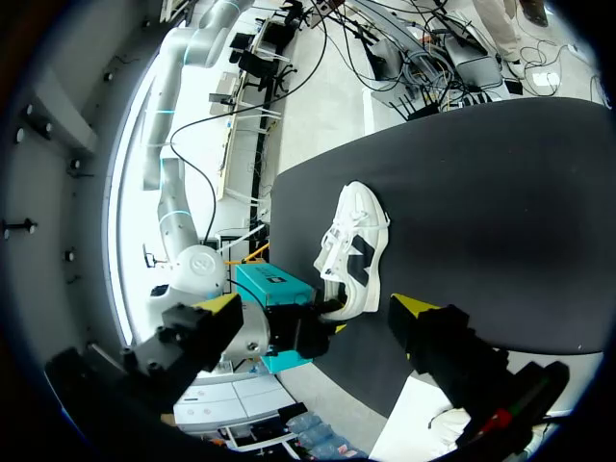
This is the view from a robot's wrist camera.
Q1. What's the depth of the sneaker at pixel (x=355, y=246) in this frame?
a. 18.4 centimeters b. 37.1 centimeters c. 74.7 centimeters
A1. b. 37.1 centimeters

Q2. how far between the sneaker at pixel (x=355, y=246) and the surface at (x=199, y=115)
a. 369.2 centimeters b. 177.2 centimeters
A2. a. 369.2 centimeters

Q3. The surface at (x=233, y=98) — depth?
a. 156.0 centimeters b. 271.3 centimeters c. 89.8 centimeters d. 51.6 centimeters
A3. b. 271.3 centimeters

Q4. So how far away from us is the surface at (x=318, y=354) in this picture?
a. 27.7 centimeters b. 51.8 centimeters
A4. a. 27.7 centimeters

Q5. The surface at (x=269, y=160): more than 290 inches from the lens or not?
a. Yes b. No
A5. b. No

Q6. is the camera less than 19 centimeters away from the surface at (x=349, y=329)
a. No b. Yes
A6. a. No

